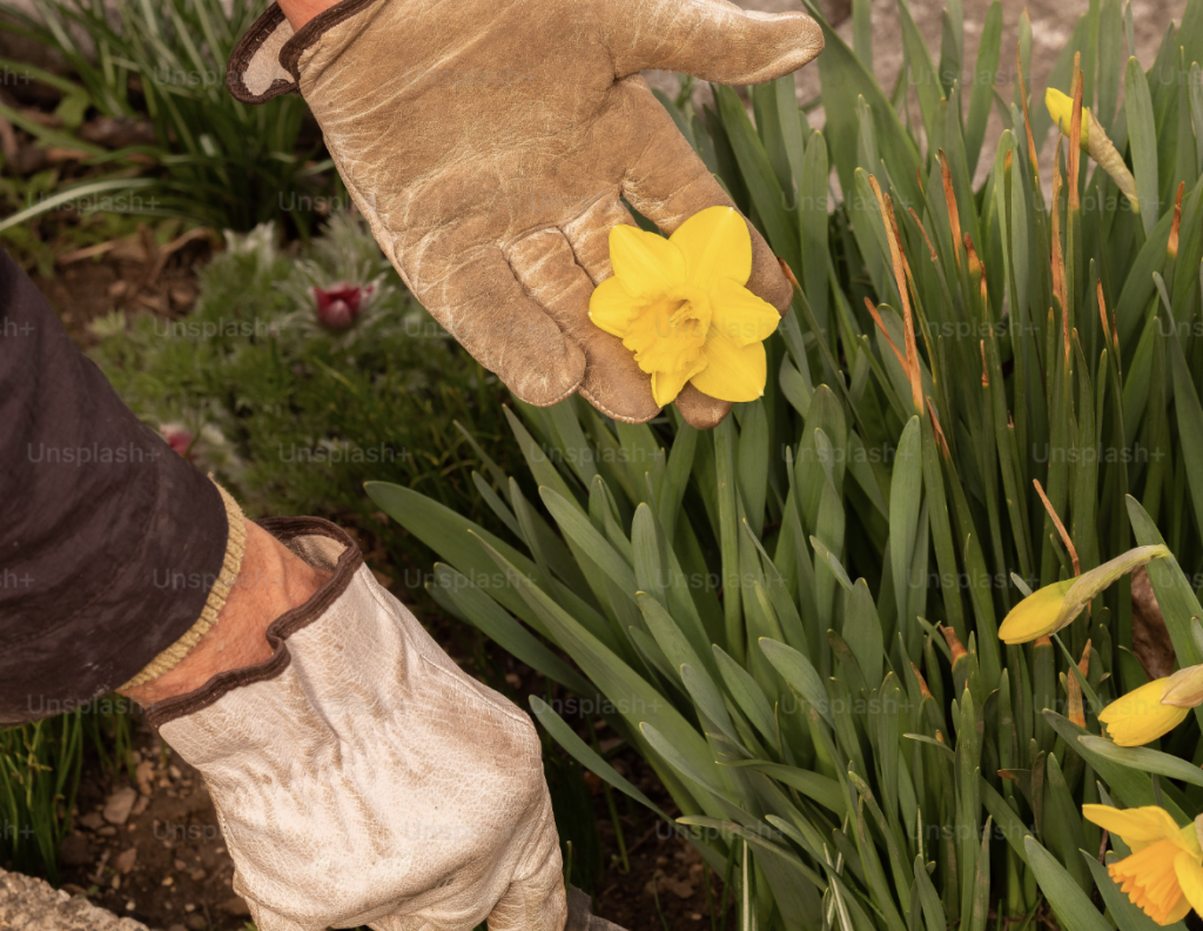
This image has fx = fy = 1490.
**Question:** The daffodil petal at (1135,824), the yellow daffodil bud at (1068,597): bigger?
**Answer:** yellow daffodil bud

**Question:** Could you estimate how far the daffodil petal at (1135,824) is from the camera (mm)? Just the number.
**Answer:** 523

